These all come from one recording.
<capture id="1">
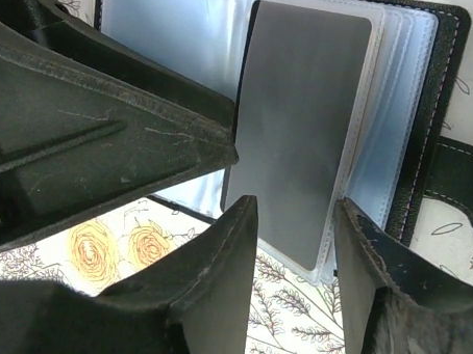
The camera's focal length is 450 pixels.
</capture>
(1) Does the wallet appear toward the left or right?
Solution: Right
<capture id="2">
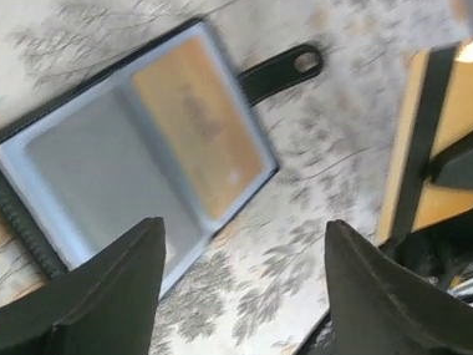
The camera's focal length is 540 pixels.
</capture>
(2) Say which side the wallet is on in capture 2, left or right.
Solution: Left
